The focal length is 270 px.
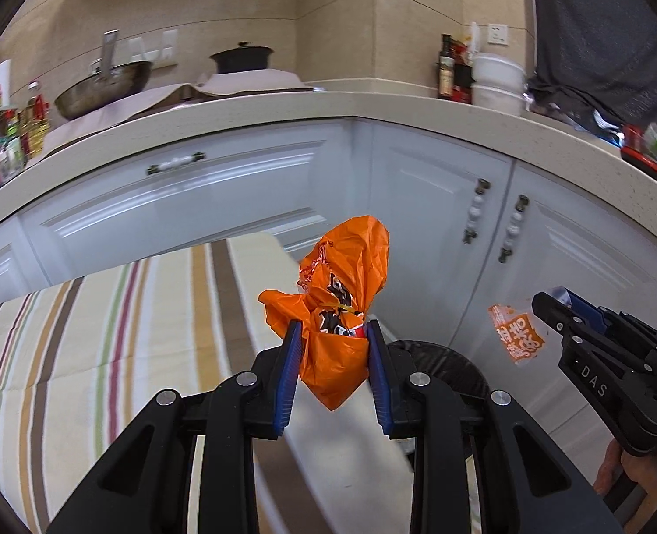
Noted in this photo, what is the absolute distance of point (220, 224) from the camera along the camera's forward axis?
0.554 metres

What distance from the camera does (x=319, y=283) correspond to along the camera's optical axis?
0.423 ft

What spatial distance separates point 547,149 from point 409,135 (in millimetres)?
289

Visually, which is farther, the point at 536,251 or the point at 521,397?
the point at 521,397

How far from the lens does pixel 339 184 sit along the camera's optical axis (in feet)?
2.220

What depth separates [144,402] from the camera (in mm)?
184

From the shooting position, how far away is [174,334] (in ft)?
0.837

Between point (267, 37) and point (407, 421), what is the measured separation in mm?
1227

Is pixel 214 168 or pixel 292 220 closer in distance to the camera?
pixel 214 168

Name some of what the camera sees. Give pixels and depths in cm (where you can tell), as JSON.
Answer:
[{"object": "table", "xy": [93, 351]}, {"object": "crumpled bag", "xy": [341, 312], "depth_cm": 11.8}]

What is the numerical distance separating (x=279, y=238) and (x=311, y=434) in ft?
1.766

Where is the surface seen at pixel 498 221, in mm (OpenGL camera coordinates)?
(280, 75, -379)

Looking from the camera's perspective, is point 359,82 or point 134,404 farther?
point 359,82

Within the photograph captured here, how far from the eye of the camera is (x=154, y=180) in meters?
0.424

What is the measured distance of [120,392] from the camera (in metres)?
0.187

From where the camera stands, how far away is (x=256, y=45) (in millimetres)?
774

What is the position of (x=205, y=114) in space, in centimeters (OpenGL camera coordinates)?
(-22.6, 27.4, -39.7)

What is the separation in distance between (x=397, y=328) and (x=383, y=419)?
714 millimetres
